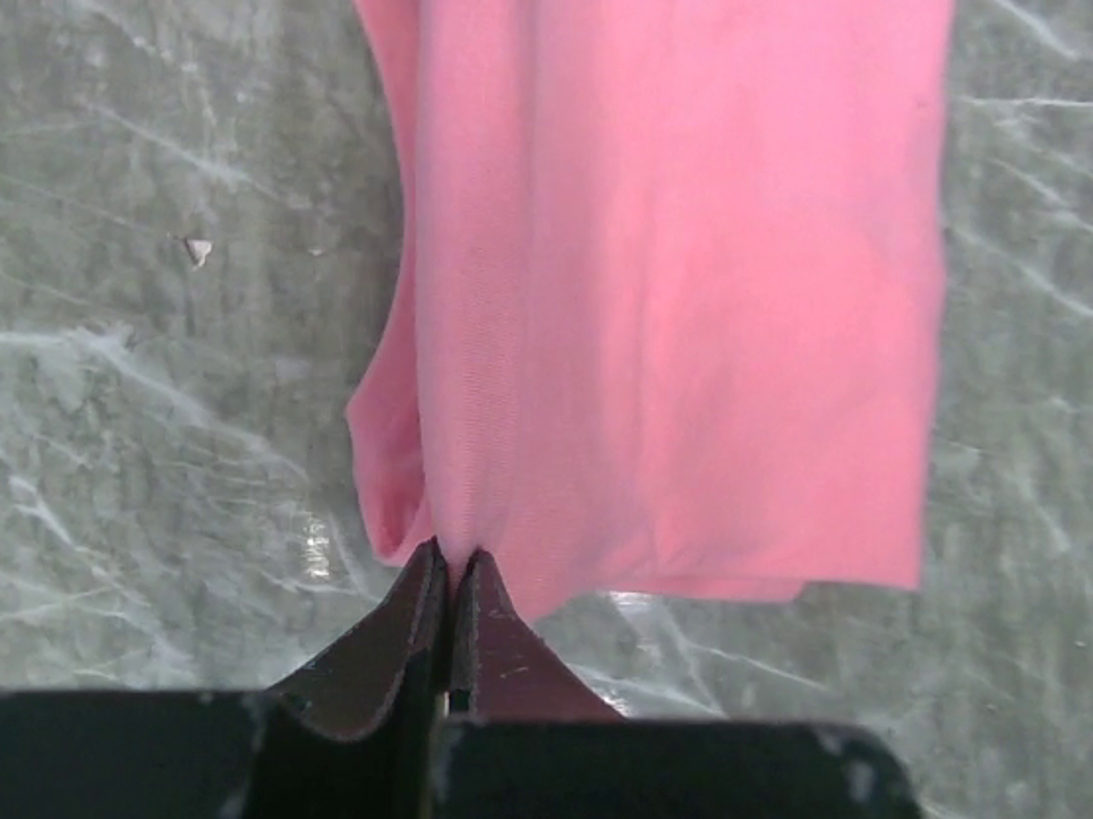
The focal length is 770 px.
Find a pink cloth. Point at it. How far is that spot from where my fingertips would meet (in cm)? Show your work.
Where the fingertips would meet: pixel (460, 569), depth ≈ 14.9 cm
Pink cloth: pixel (648, 378), depth ≈ 24.8 cm
Forward = object depth - fingertip depth = 24.8 - 14.9 = 9.9 cm
Right of the fingertips ≈ 5.6 cm
Down from the fingertips ≈ -4.9 cm
Straight-line distance = √(forward² + right² + down²) = √(9.9² + 5.6² + (-4.9)²) = 12.4 cm
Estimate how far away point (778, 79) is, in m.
0.25
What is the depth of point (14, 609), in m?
0.24
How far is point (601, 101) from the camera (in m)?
0.23
